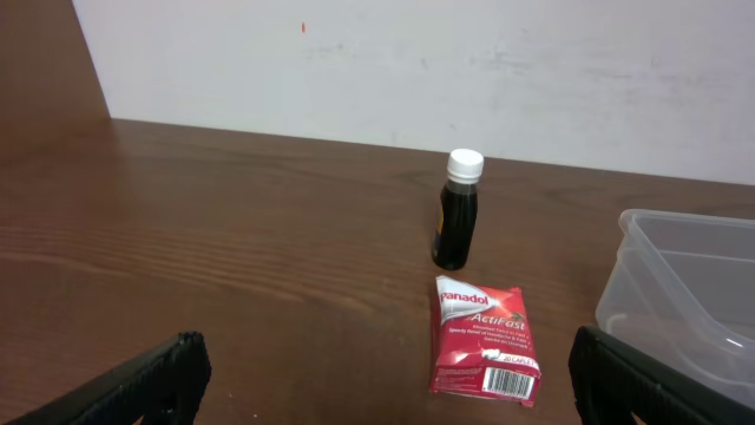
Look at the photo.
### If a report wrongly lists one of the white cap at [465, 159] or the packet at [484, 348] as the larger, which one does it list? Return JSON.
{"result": "the white cap"}

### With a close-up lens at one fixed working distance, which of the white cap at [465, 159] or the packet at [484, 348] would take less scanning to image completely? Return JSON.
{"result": "the white cap"}

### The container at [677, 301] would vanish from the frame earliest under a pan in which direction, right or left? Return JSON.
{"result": "left"}

